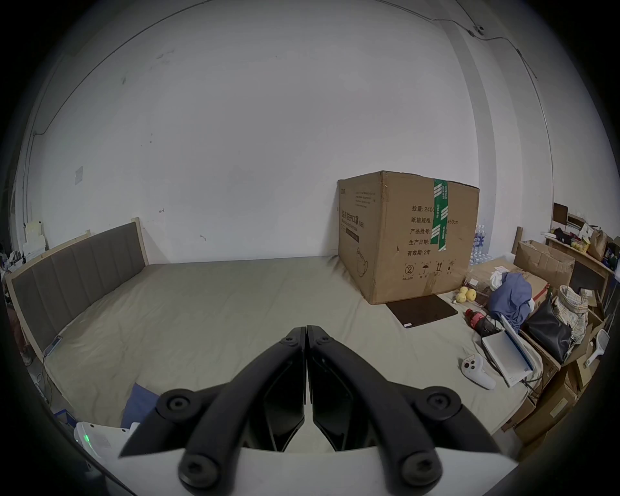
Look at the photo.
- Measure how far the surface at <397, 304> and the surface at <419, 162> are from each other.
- approximately 105.3 cm
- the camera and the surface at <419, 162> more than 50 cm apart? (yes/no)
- yes
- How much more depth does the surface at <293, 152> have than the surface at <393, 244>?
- approximately 42.3 cm
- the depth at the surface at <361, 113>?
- approximately 96.8 cm
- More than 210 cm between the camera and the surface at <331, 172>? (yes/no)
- no
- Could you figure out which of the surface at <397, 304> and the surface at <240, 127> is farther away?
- the surface at <240, 127>
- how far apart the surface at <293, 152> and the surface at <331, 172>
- approximately 27.3 cm
